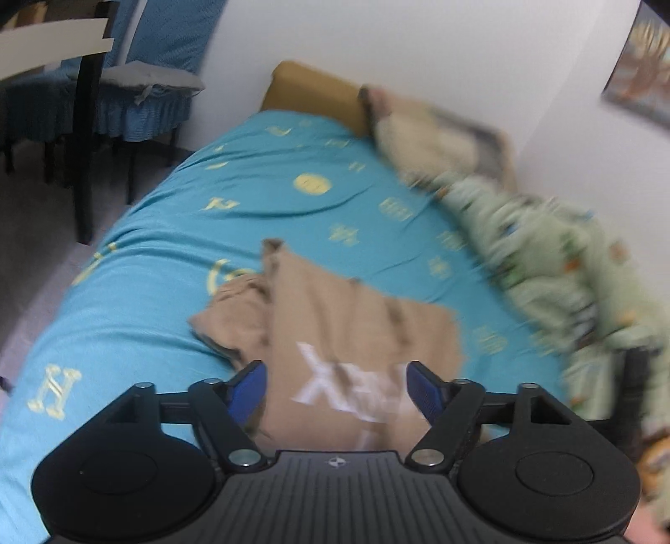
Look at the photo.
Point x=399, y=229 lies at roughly 59.3 cm from the camera.
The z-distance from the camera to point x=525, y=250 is 57.2 cm.
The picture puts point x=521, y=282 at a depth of 58.4 cm.
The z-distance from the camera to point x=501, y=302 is 59.9 cm.
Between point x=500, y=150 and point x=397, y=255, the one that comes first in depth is point x=397, y=255.
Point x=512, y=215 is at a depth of 63.1 cm.
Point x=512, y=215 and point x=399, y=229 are 29.7 cm apart.
